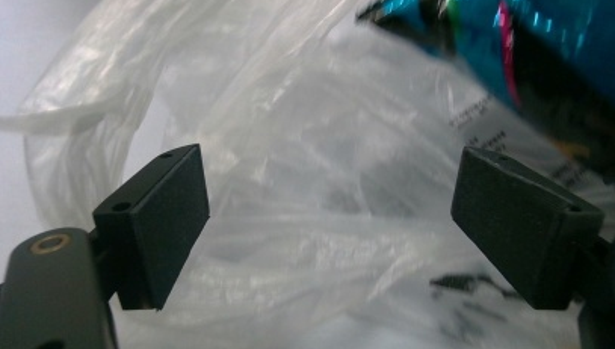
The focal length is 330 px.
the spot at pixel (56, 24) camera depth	0.20 metres.
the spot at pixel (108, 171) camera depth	0.15 metres.
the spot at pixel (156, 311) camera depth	0.12 metres.
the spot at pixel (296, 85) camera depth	0.18 metres.
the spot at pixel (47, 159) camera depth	0.15 metres.
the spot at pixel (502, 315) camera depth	0.13 metres.
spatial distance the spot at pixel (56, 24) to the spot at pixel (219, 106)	0.13 metres.
